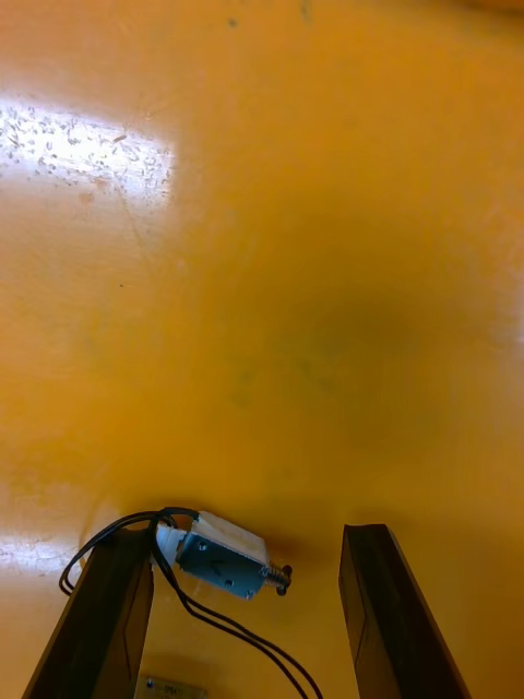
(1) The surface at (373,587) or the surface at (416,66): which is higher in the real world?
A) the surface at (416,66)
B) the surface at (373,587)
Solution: B
